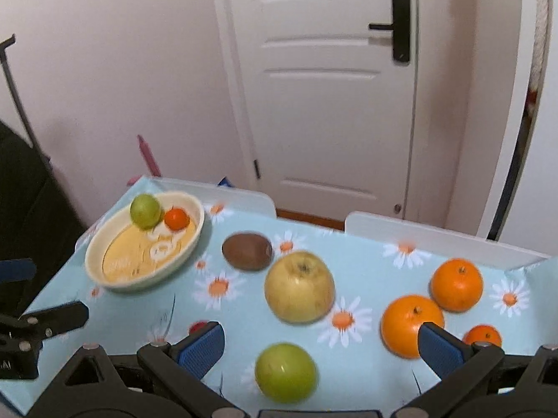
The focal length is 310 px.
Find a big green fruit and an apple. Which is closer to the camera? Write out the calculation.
Big green fruit: at (145, 208), depth: about 42.4 cm
Apple: at (299, 287), depth: about 29.0 cm
Compare the depths: 29.0 < 42.4
Closer: apple
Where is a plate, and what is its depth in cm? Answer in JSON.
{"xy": [117, 223], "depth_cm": 44.3}
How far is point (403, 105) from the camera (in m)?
1.07
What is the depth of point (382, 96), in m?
1.07
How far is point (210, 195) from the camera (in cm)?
47.0
